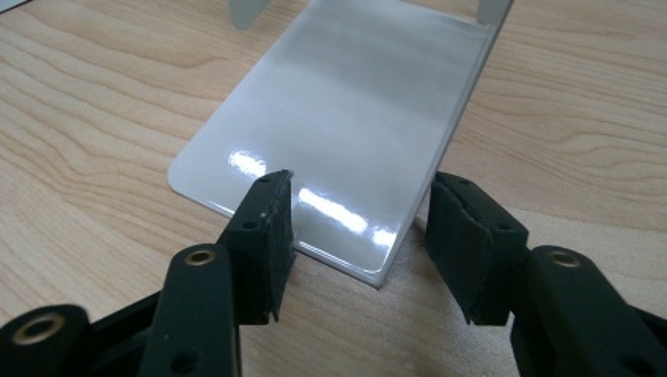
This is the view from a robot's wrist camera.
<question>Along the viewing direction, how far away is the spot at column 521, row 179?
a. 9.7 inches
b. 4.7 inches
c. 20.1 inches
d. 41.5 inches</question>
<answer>b.</answer>
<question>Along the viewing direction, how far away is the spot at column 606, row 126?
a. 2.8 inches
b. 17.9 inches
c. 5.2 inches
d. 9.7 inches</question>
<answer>c.</answer>
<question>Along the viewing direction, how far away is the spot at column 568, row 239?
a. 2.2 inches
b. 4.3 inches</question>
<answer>b.</answer>
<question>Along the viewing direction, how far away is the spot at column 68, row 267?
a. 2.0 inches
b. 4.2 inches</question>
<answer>b.</answer>
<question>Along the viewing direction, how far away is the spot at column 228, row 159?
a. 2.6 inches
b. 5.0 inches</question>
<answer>b.</answer>
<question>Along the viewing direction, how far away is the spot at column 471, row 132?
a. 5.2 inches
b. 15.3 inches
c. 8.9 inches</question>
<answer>a.</answer>
